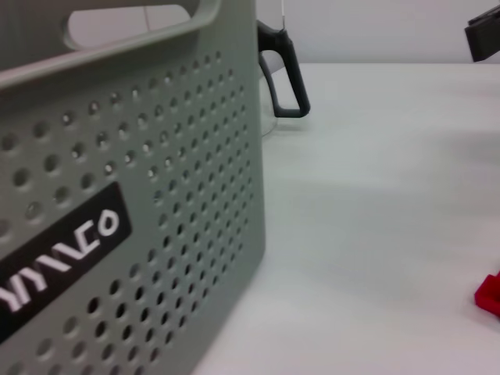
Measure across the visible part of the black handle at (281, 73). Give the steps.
True span: about 9.8 cm
Opposite edges: (268, 26), (294, 117)
Span in pixels = sqrt((294 - 268)^2 + (117 - 26)^2) = 95 px
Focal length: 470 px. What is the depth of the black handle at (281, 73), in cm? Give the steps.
Distance = focal length * true span / span in pixels = 470 * 9.8 / 95 = 48.5 cm
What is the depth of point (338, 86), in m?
0.688
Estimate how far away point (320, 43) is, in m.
0.843
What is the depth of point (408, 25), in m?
0.767
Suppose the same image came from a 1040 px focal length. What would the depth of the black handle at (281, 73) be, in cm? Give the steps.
Distance = focal length * true span / span in pixels = 1040 * 9.8 / 95 = 107.3 cm
